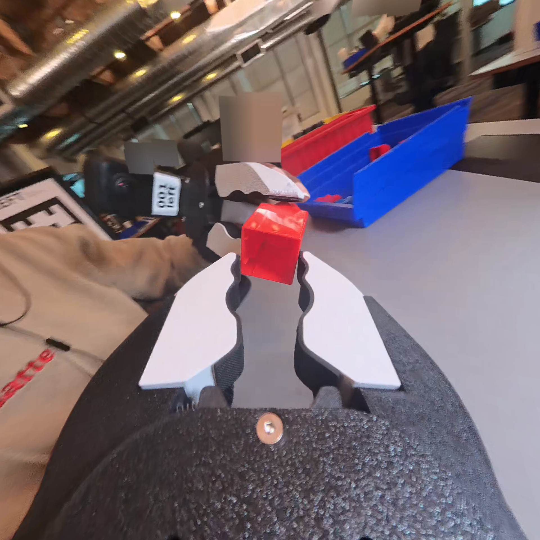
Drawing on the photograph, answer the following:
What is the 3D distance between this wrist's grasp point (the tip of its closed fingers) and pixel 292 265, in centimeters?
2.6

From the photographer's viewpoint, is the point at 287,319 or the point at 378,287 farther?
the point at 287,319

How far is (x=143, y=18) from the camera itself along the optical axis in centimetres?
263.3

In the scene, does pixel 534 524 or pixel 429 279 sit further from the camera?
pixel 429 279

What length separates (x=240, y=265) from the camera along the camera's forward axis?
0.13m

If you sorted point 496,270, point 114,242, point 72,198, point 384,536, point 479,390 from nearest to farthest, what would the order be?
point 384,536 < point 479,390 < point 496,270 < point 114,242 < point 72,198

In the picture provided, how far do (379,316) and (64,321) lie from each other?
35.1cm

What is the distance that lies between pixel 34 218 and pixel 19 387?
2.004 feet

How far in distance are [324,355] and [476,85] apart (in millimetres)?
6052

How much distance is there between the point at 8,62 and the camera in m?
2.98

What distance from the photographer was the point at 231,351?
71 millimetres

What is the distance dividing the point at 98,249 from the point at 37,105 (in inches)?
175.44

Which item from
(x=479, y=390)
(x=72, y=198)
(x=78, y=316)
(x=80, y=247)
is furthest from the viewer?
(x=72, y=198)

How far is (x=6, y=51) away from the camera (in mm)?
2762

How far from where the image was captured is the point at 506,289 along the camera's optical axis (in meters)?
0.21

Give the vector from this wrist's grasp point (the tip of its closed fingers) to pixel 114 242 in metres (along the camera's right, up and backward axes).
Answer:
(-0.281, 0.042, -0.265)

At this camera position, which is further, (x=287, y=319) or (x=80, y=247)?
(x=80, y=247)

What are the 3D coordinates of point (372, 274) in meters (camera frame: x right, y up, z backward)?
(0.141, -0.006, -0.311)

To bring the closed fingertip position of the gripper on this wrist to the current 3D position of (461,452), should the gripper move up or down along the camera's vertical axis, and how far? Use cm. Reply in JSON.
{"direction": "down", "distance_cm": 4.8}

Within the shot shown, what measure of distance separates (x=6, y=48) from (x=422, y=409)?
5026 millimetres

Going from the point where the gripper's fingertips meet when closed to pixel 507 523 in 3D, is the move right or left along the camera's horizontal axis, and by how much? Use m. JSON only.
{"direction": "right", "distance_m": 0.043}

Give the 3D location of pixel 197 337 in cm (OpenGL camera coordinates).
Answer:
(-2.4, -2.3, -7.6)

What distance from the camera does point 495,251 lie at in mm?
252

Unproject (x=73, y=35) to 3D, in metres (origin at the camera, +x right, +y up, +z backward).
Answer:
(-2.225, 2.659, -2.570)

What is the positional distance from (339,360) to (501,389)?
179 mm

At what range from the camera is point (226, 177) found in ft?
0.61

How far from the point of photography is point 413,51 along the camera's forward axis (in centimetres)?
245.3
